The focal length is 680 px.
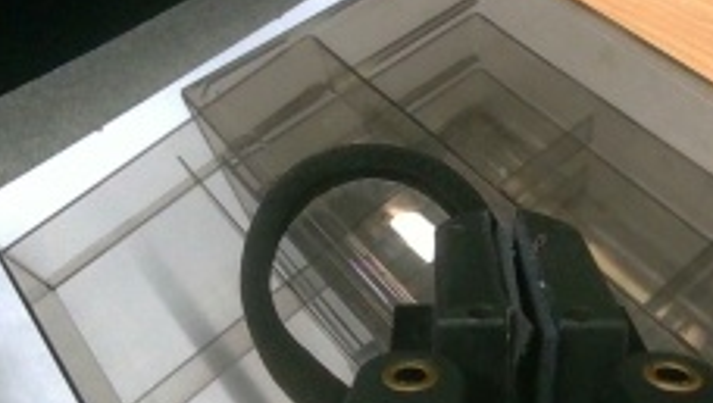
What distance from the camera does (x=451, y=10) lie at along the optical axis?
30.0 centimetres

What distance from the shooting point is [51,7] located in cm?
132.3

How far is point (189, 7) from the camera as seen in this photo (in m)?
1.496

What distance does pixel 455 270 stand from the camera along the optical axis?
0.295ft

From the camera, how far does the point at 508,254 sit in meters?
0.106

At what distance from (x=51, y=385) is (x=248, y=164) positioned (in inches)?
6.09

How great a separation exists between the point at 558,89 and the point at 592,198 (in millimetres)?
48

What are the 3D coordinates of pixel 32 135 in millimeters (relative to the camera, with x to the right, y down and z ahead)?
(-609, -123, 1374)

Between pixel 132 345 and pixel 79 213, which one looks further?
pixel 132 345

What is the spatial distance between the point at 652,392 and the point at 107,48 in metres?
1.538

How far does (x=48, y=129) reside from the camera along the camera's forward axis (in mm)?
1376

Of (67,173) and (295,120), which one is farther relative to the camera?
(67,173)

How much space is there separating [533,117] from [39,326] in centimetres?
20.8

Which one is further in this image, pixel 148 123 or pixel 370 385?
pixel 148 123

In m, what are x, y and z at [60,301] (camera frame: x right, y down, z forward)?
(-0.104, 0.036, 0.254)

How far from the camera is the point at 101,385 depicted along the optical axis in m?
0.222

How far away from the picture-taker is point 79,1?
134.1cm

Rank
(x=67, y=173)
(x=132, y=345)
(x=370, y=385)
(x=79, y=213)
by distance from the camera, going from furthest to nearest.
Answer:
(x=67, y=173) > (x=132, y=345) > (x=79, y=213) > (x=370, y=385)

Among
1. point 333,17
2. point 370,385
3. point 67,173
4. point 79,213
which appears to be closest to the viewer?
point 370,385

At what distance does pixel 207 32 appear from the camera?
56.63 inches

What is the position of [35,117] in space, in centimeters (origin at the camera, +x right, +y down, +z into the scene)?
(-61.4, -16.1, 140.1)

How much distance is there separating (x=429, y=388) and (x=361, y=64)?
0.772 feet
